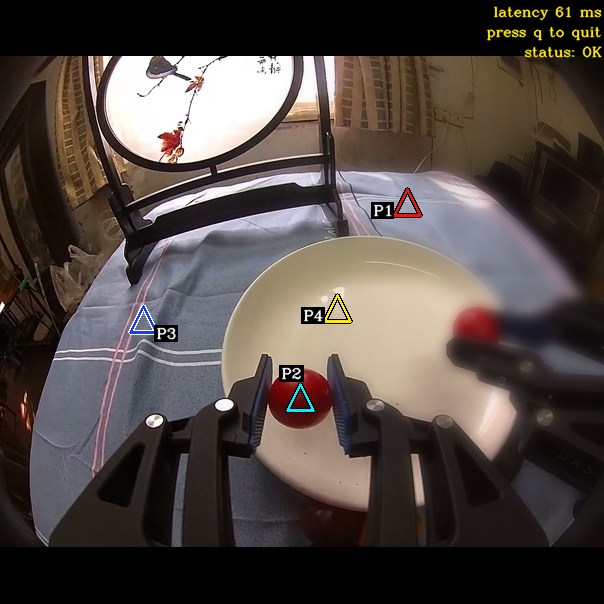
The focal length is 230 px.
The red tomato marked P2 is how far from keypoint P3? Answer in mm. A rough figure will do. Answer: Around 242mm.
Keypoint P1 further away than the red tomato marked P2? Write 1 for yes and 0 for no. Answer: 1
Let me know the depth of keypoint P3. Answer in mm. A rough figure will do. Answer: The camera is 240mm from keypoint P3.
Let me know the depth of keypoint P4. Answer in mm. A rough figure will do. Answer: It's about 221mm away.
